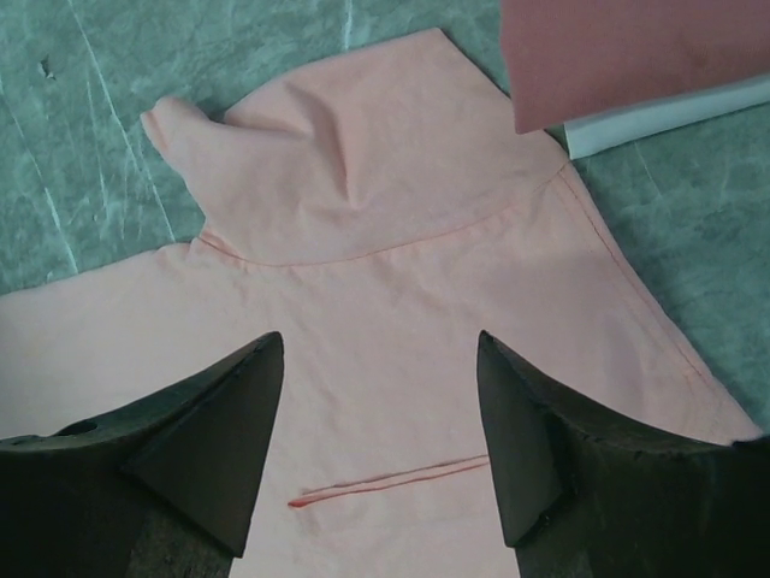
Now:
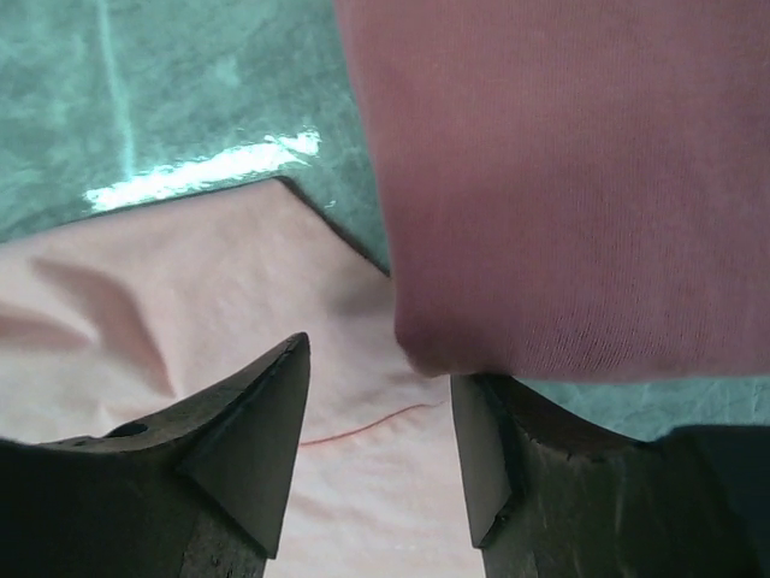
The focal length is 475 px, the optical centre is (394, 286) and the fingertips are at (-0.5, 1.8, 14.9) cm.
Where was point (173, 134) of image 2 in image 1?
[376, 8]
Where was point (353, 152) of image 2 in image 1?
[488, 6]
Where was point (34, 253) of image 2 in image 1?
[287, 79]
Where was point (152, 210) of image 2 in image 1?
[357, 51]
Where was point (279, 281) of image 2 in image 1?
[430, 100]
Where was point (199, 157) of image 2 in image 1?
[390, 21]
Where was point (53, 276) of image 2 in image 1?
[294, 94]
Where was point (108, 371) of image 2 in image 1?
[314, 162]
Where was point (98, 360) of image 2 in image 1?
[310, 150]
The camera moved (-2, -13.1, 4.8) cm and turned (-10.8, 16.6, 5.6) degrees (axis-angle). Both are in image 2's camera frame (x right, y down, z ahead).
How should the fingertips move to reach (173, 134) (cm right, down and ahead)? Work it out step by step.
In image 1: (376, 8)
Lens distortion: small
Corrected for the turn = (376, 8) rotated by (10.8, -16.6, -5.6) degrees = (179, -144)
Parallax in y = -144 - 134 = -278 px
Pixels from centre = -144 - 286 = -430 px
Depth = (focal length * move down - pixels from centre * move ahead) / parallax = (475 * (-13.1) - (-430) * 4.8) / (-278) = (-6222.5 - (-2064)) / (-278) = -4158.5 / (-278) = 15.0 cm
Right of the camera ≈ -7.1 cm
Down from the camera ≈ -4.9 cm
From the fingertips = (right, down, depth) - fingertips = (-7.1, -4.9, 15.0) - (-0.5, 1.8, 14.9) = (-6.6, -6.7, 0.1) cm
Between the fingers? no
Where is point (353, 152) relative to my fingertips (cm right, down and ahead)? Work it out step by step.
In image 1: (488, 6)
Lens distortion: small
Corrected for the turn = (488, 6) rotated by (10.8, -16.6, -5.6) degrees = (316, -131)
Parallax in y = -131 - 152 = -283 px
Pixels from centre = -131 - 286 = -417 px
Depth = (focal length * move down - pixels from centre * move ahead) / parallax = (475 * (-13.1) - (-417) * 4.8) / (-283) = (-6222.5 - (-2001.6)) / (-283) = -4220.9 / (-283) = 14.9 cm
Right of the camera = (x - centre x) * depth / focal length = (353 - 394) * 14.9 / 475 = -1.3 cm
Down from the camera = (y - centre y) * depth / focal length = (152 - 286) * 14.9 / 475 = -4.2 cm
From the fingertips = (right, down, depth) - fingertips = (-1.3, -4.2, 14.9) - (-0.5, 1.8, 14.9) = (-0.8, -6.0, 0.0) cm
Between the fingers? no
